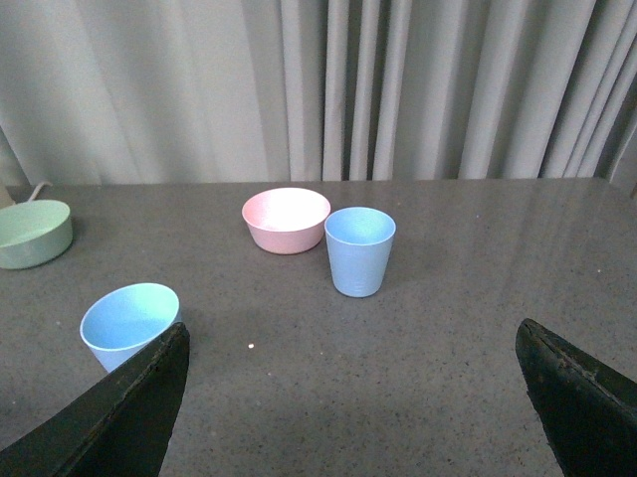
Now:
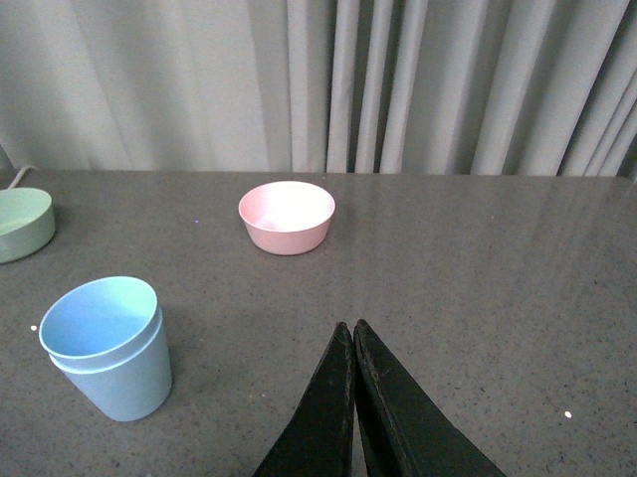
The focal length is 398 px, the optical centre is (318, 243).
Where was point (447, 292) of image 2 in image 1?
[435, 282]
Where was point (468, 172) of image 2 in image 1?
[455, 177]
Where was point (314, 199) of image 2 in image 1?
[311, 202]
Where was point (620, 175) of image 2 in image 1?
[597, 175]
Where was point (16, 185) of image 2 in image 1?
[34, 198]
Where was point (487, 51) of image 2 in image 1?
[466, 65]
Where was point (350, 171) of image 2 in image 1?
[345, 179]
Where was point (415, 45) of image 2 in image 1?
[400, 61]
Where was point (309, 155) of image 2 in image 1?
[305, 165]
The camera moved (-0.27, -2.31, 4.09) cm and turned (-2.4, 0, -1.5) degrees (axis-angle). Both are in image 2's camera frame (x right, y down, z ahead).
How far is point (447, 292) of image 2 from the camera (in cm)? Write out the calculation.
Match in image 1: (435, 282)
Lens distortion: small
With the camera's turn undone = (435, 282) rotated by (2.4, 0, 1.5) degrees = (434, 268)
Disparity in y = 268 - 292 = -24 px
Pixels from centre = 268 - 243 = 25 px
Depth = (focal length * move down - pixels from centre * move ahead) / disparity = (398 * (-2.31) - 25 * 4.09) / (-24) = (-919.38 - 102.25) / (-24) = -1021.63 / (-24) = 42.6 cm
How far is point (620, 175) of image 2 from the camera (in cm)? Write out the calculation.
Match in image 1: (597, 175)
Lens distortion: small
With the camera's turn undone = (597, 175) rotated by (2.4, 0, 1.5) degrees = (601, 165)
Disparity in x = 601 - 620 = -19 px
Pixels from centre = 601 - 318 = 283 px
Depth = (focal length * move right - pixels from centre * move ahead) / disparity = (398 * (-0.27) - 283 * 4.09) / (-19) = (-107.46 - 1157.47) / (-19) = -1264.93 / (-19) = 66.6 cm
